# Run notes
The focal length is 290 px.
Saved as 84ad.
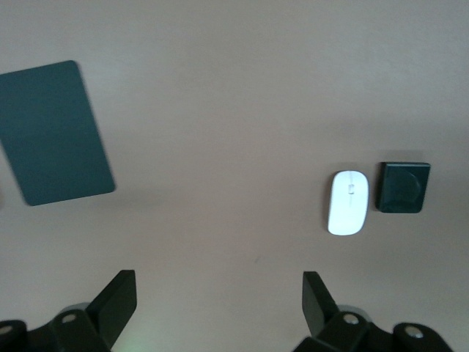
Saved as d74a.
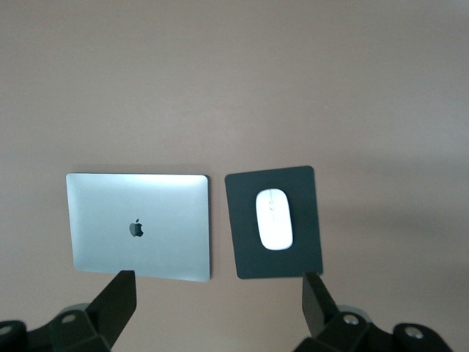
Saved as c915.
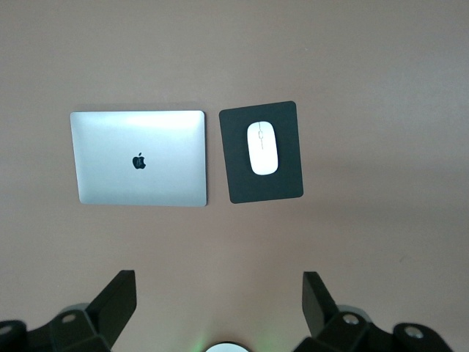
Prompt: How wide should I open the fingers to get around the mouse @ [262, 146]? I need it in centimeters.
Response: ~6.0 cm.

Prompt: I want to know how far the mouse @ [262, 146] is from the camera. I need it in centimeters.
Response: ~59.7 cm.

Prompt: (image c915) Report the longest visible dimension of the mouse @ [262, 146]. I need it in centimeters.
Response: ~11.2 cm.

